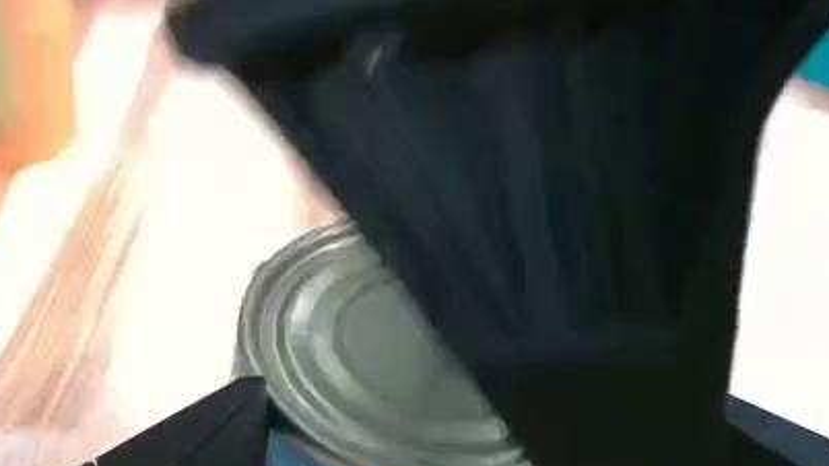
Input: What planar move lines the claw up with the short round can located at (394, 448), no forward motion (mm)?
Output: 13 mm to the left; 1 mm down
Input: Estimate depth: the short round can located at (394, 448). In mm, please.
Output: approx. 100 mm
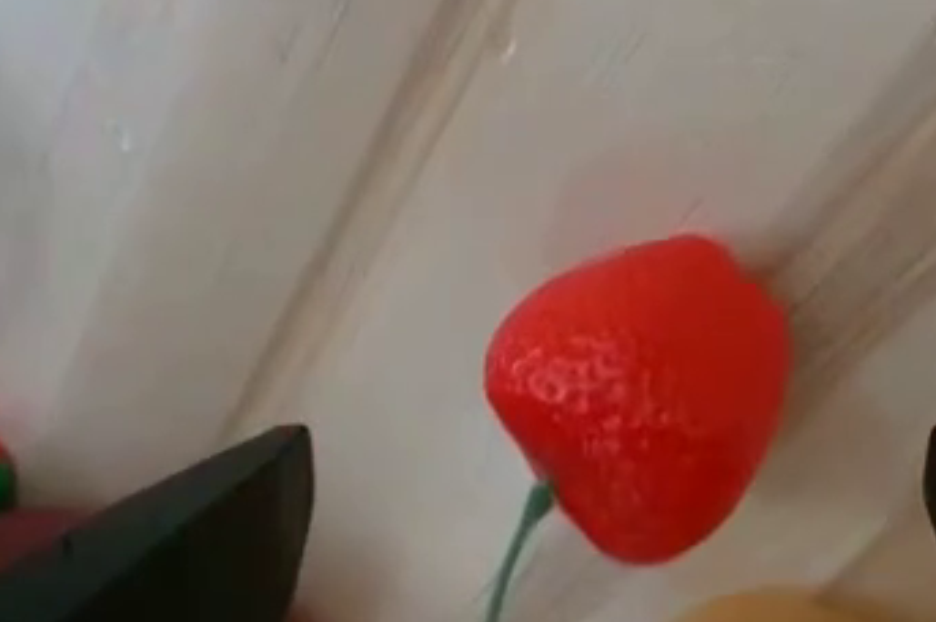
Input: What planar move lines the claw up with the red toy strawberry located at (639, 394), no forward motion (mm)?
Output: 1 mm to the right; 8 mm up
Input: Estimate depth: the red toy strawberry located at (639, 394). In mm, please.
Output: approx. 107 mm
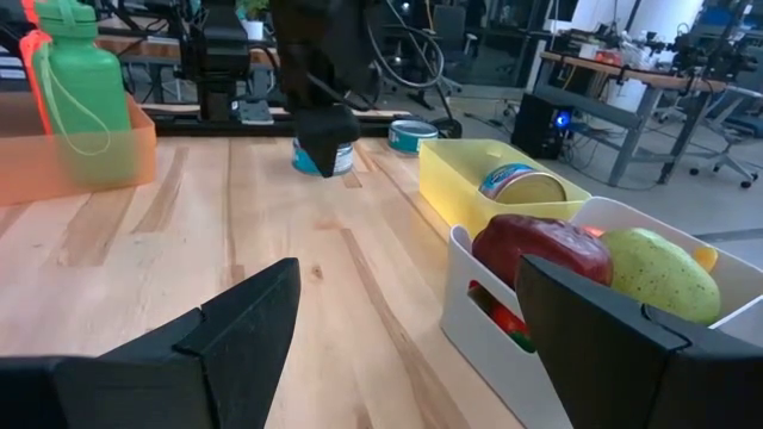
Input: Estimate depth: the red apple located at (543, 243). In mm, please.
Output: approx. 218 mm
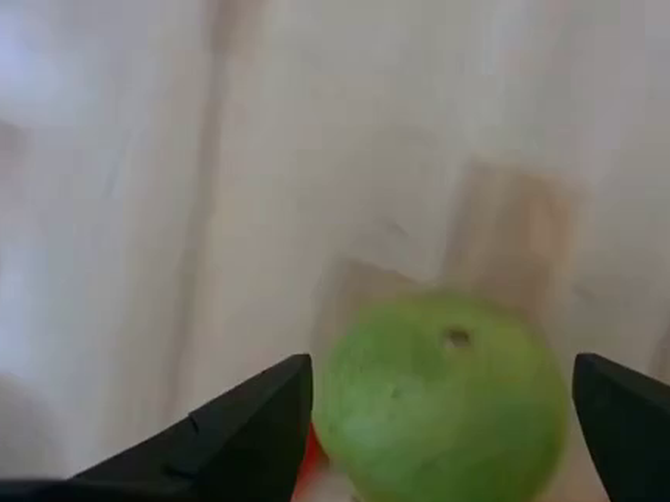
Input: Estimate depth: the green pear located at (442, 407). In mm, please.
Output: approx. 130 mm
